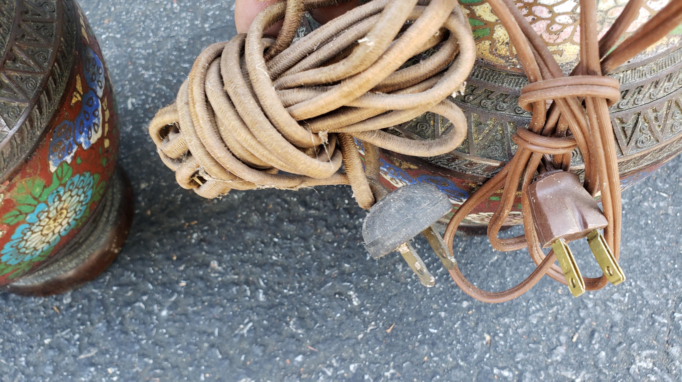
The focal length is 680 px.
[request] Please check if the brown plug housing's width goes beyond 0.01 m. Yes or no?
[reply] Yes
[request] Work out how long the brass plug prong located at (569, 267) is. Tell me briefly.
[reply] That's around 0.018 m.
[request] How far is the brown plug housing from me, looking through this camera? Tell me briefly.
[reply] The depth is 0.207 m.
